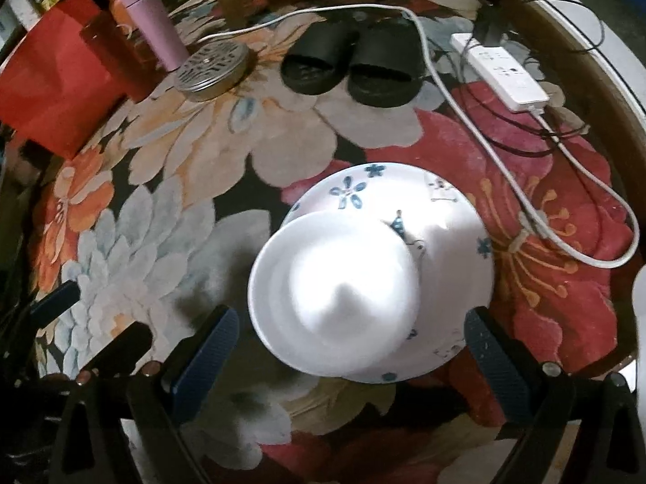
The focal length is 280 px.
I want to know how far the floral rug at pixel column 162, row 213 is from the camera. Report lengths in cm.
31.2 cm
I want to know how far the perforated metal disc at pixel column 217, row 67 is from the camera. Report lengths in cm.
34.6 cm
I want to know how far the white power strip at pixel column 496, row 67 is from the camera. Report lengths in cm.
33.2 cm
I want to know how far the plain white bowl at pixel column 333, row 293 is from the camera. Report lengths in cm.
19.0 cm
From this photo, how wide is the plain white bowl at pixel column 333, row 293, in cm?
11.3 cm
